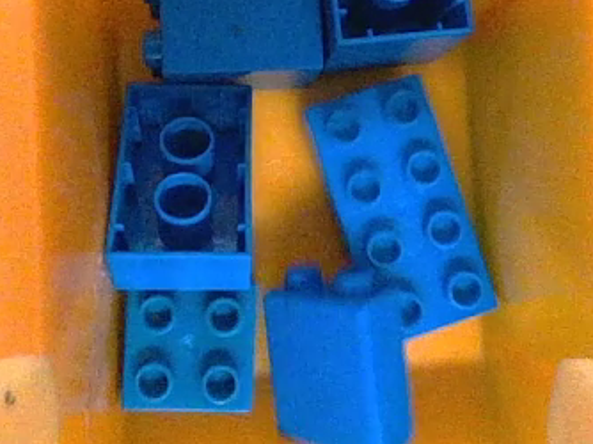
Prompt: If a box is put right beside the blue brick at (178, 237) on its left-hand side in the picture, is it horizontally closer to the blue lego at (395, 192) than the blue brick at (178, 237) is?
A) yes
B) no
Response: B

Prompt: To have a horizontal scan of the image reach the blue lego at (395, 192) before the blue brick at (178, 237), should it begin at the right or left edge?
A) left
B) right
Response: B

